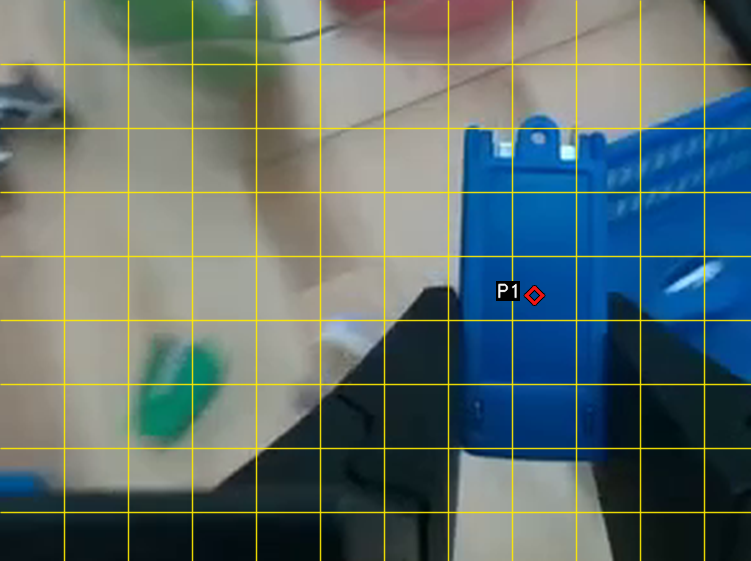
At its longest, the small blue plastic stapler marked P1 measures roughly 4 centimeters.
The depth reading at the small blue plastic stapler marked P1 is 10 centimeters.
